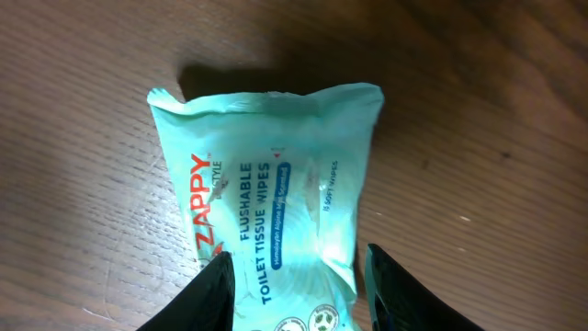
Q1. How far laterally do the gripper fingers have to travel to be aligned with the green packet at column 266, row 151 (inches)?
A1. 0.3 in to the left

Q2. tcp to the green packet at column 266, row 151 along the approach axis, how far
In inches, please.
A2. 0.8 in

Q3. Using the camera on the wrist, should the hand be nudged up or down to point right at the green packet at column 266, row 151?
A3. up

